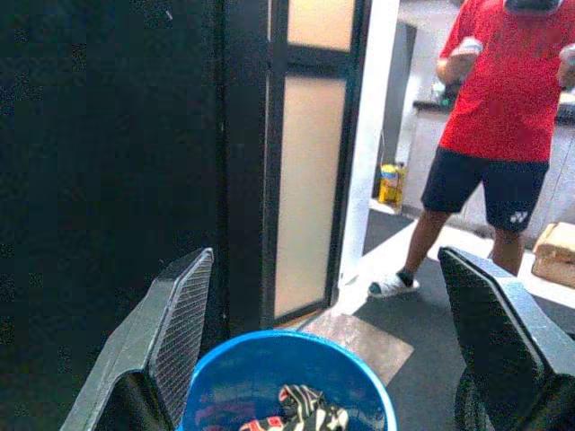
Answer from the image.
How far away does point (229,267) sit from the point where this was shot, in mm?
~675 millimeters.
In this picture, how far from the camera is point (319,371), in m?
~0.636 meters.
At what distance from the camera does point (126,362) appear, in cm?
~6.7 centimeters.
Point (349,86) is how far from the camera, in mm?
~1225 millimeters.
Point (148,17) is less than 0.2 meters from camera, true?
Nope.
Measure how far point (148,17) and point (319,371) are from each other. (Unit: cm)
~59.6 centimeters.
